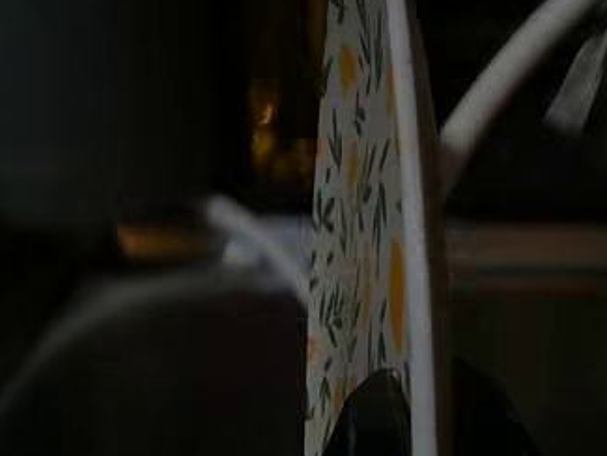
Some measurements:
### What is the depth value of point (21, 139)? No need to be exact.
31 cm

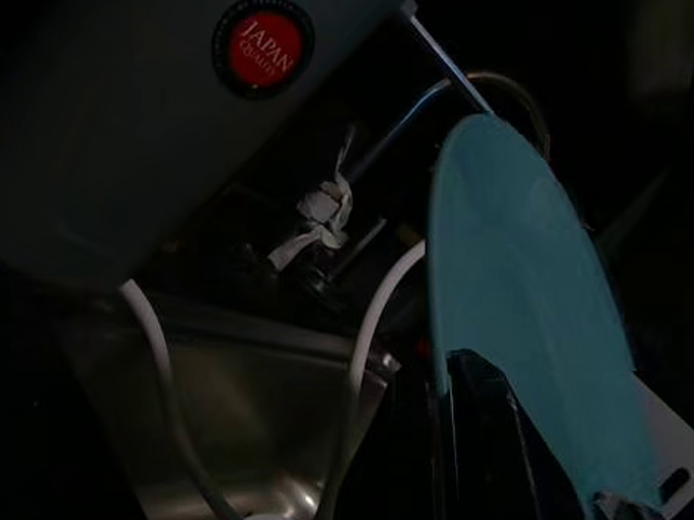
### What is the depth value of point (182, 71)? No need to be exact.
26 cm

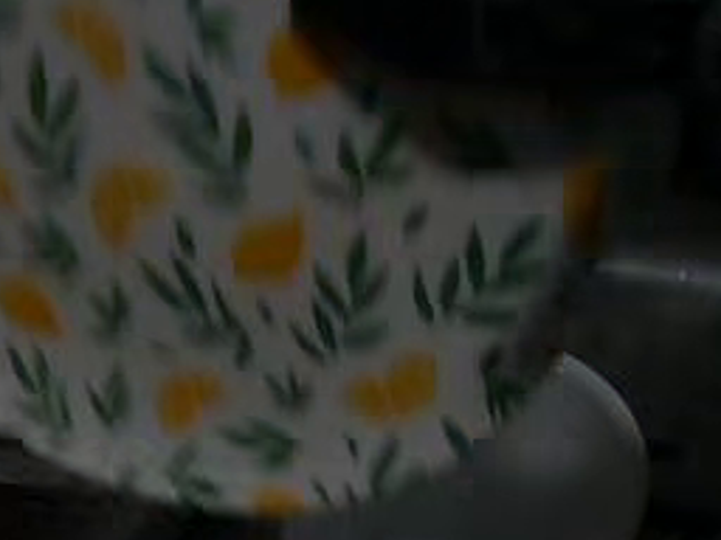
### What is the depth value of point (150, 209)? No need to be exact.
25 cm

